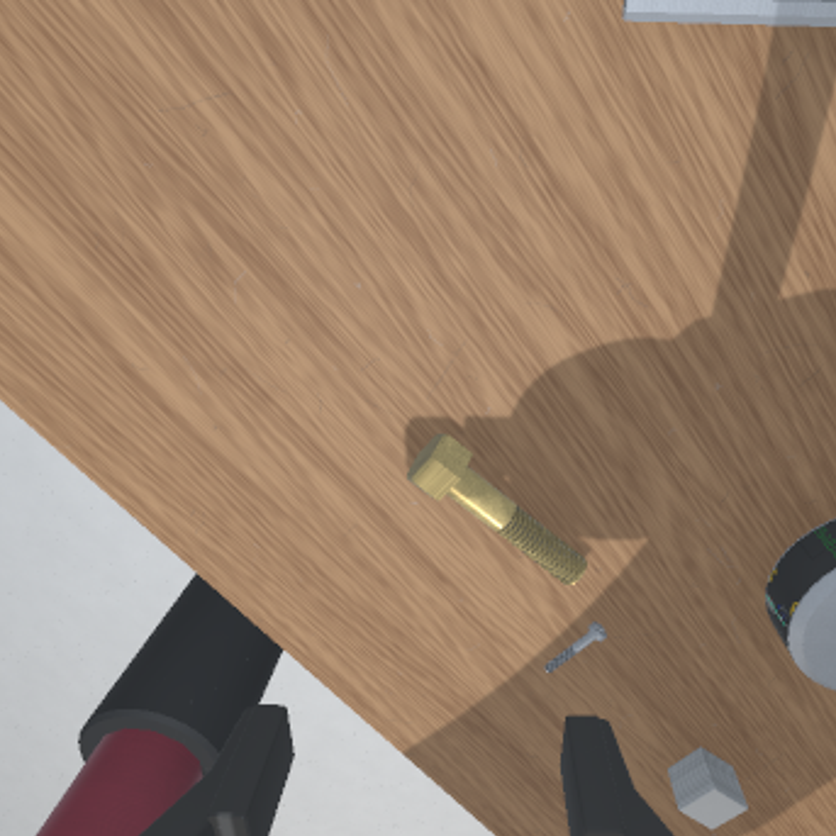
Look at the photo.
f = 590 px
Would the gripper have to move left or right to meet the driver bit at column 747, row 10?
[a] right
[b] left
a
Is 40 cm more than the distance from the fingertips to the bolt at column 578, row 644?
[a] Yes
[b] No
a
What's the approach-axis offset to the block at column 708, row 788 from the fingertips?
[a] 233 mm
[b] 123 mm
b
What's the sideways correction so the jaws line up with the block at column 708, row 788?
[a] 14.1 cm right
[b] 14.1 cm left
a
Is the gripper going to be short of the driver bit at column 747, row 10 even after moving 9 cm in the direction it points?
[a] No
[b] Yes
b
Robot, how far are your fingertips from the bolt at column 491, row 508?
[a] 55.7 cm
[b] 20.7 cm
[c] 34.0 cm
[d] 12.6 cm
d
